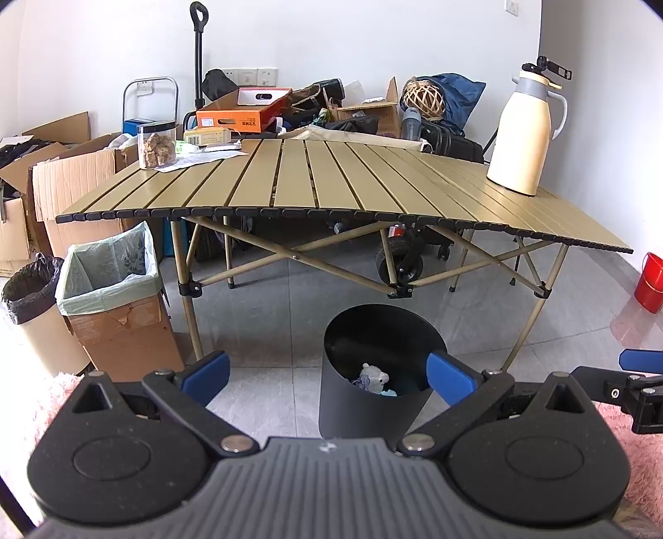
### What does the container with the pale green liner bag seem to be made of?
It seems to be made of cardboard.

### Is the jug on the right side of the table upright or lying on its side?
The jug is standing upright.

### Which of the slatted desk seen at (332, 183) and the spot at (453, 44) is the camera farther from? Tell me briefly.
Probably the spot at (453, 44).

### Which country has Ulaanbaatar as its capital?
Mongolia

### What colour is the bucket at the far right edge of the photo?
Red

